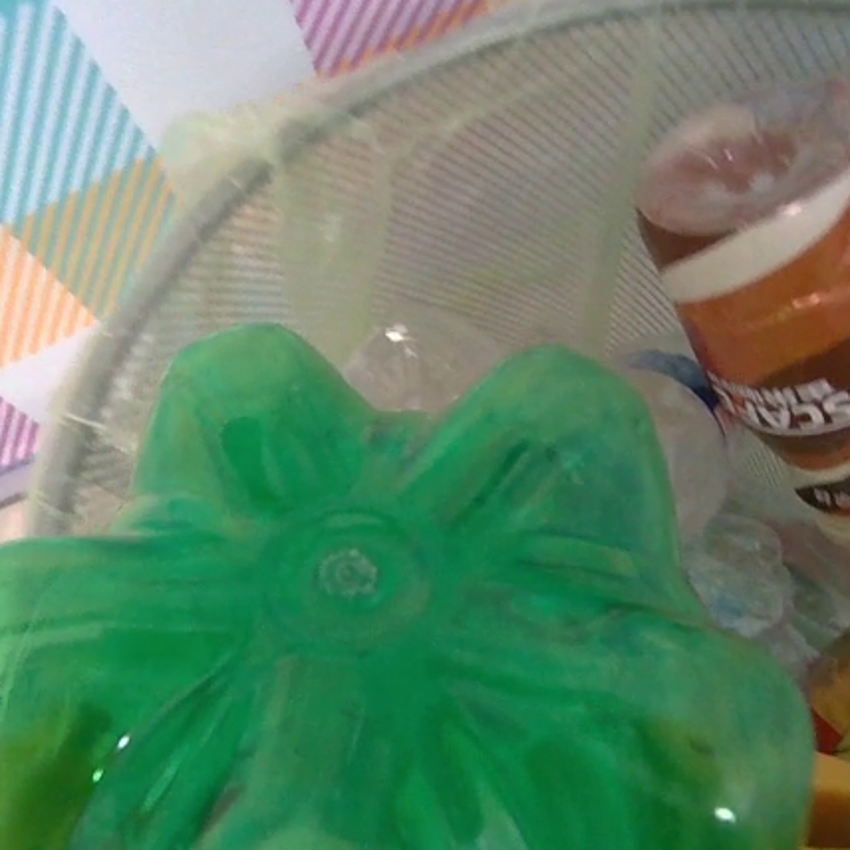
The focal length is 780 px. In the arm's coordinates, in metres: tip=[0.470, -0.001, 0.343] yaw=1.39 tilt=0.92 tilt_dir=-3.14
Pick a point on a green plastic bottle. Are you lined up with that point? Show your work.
Green plastic bottle: at (370, 640)
Going straight down, the gripper lands at: (372, 755)
Offset right in the picture ≈ 0.008 m
Offset up in the picture ≈ 0.007 m
Picture right, in the arm's axes = (cos(yaw), sin(yaw)) = (cos(1.39), sin(1.39)) = (0.180, 0.984)
Picture up, in the arm's axes = (-sin(yaw), cos(yaw)) = (-0.984, 0.180)
Move = offset right · picture right + offset up · picture up = 0.008 · (0.180, 0.984) + 0.007 · (-0.984, 0.180) = (-0.005, 0.009) m
Goal = tip + move = (0.470, -0.001) + (-0.005, 0.009) = (0.465, 0.008) m
Distance to move = √((-0.005)² + 0.009²) = 0.010 m
Lined up (within 0.02 m)? 0.010 < 0.02, so yes
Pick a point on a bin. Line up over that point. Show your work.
Bin: at (330, 201)
Going straight down, the gripper lands at: (372, 755)
Offset right in the picture ≈ -0.023 m
Offset up in the picture ≈ 0.145 m
Picture right, in the arm's axes = (cos(yaw), sin(yaw)) = (cos(1.39), sin(1.39)) = (0.180, 0.984)
Picture up, in the arm's axes = (-sin(yaw), cos(yaw)) = (-0.984, 0.180)
Move = offset right · picture right + offset up · picture up = -0.023 · (0.180, 0.984) + 0.145 · (-0.984, 0.180) = (-0.147, 0.003) m
Goal = tip + move = (0.470, -0.001) + (-0.147, 0.003) = (0.323, 0.002) m
Distance to move = √((-0.147)² + 0.003²) = 0.147 m
Lined up before moving (within 0.02 m)? 0.147 ≥ 0.02, so no
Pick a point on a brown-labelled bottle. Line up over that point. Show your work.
Brown-labelled bottle: at (807, 281)
Going straight down, the gripper lands at: (372, 755)
Offset right in the picture ≈ 0.084 m
Offset up in the picture ≈ 0.098 m
Picture right, in the arm's axes = (cos(yaw), sin(yaw)) = (cos(1.39), sin(1.39)) = (0.180, 0.984)
Picture up, in the arm's axes = (-sin(yaw), cos(yaw)) = (-0.984, 0.180)
Move = offset right · picture right + offset up · picture up = 0.084 · (0.180, 0.984) + 0.098 · (-0.984, 0.180) = (-0.081, 0.100) m
Goal = tip + move = (0.470, -0.001) + (-0.081, 0.100) = (0.389, 0.099) m
Distance to move = √((-0.081)² + 0.100²) = 0.129 m
Lined up before moving (within 0.02 m)? 0.129 ≥ 0.02, so no
